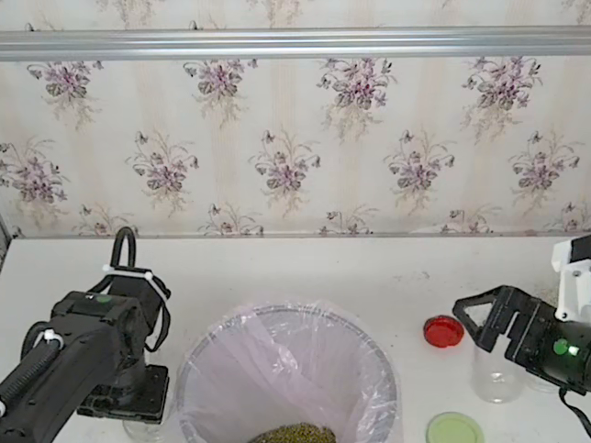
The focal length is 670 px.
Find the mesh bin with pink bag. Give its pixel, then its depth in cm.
(286, 426), 95.2 cm
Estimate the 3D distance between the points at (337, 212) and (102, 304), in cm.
66.1
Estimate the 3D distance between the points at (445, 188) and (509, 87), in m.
0.208
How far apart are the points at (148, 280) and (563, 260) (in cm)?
44.2
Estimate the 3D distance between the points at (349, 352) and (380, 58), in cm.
50.2
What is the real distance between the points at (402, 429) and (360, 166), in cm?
59.6
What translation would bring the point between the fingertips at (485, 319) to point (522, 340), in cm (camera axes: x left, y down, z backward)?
-0.5, 1.7, 10.8
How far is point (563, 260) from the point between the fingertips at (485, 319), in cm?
11.1
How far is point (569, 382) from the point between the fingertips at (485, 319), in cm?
14.3
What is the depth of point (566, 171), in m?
1.184
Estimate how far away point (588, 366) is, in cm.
58.9
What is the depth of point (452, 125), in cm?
111.7
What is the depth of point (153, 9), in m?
0.959
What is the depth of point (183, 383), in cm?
73.2
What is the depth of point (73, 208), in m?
1.220
